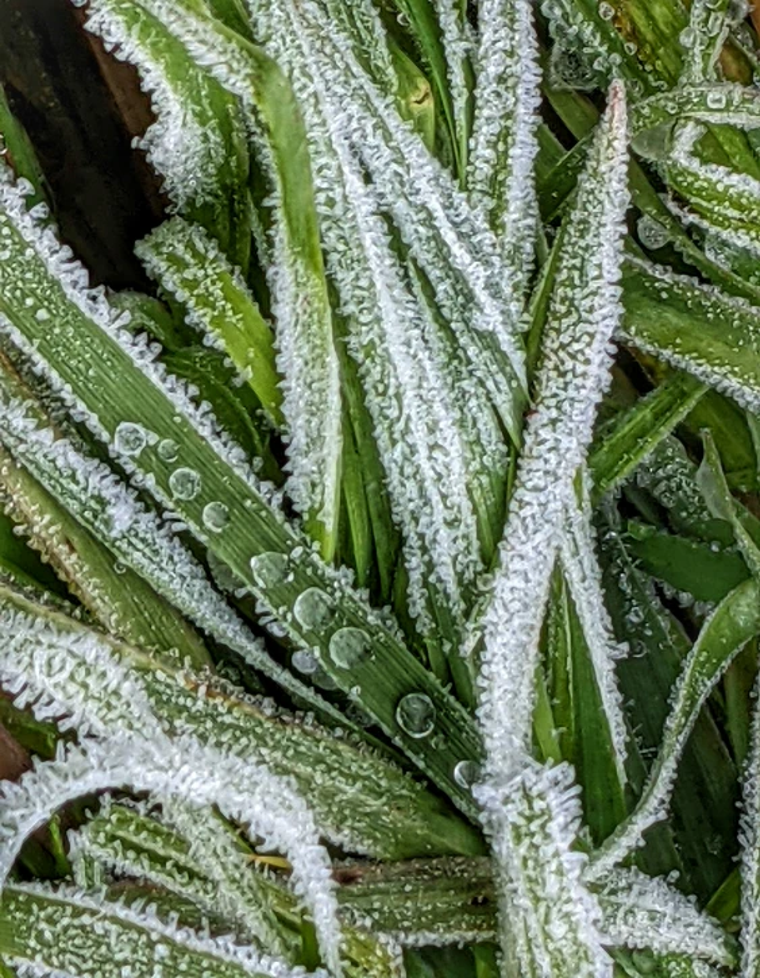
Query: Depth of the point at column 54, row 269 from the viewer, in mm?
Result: 158
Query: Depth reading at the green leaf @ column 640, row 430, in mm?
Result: 168
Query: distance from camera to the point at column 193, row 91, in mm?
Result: 164
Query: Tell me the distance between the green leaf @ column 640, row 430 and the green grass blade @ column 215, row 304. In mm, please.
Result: 46
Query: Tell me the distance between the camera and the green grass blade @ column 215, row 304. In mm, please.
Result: 164
